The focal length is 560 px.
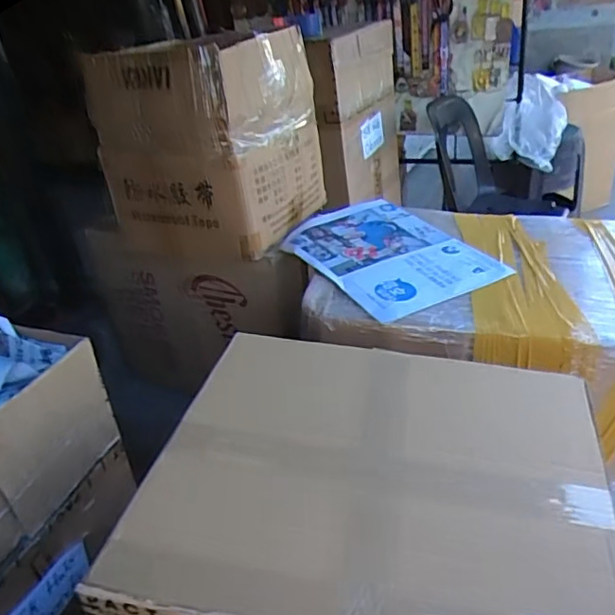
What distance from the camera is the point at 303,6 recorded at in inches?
70.38

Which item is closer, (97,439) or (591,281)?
(97,439)

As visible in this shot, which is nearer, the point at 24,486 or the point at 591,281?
the point at 24,486

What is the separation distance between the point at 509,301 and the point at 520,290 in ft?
0.142

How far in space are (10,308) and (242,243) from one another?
0.780 m

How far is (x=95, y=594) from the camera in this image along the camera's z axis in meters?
0.455

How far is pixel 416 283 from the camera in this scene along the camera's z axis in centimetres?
92.3

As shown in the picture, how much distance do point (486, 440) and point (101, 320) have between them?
1.049 metres

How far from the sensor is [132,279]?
1.291 metres

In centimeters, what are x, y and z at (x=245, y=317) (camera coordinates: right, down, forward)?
(-13.1, 2.1, 119.2)

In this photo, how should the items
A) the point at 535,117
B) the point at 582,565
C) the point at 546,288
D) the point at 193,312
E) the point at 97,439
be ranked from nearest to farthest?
the point at 582,565 → the point at 97,439 → the point at 546,288 → the point at 193,312 → the point at 535,117

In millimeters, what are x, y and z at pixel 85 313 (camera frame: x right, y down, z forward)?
(-553, 15, 1405)

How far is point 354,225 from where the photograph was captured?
110.0 centimetres

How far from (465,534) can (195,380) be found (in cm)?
87.8

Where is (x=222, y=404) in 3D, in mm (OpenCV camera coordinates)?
(-97, 111, 645)

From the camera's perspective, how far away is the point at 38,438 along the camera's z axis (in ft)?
2.367

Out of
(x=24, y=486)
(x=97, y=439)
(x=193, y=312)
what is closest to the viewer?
(x=24, y=486)

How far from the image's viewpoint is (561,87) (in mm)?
2234

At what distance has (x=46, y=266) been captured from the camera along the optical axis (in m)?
1.440

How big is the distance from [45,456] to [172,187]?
0.518 m

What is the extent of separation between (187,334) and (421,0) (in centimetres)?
121.6

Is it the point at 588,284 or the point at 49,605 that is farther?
the point at 588,284

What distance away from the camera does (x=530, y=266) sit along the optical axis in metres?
0.959
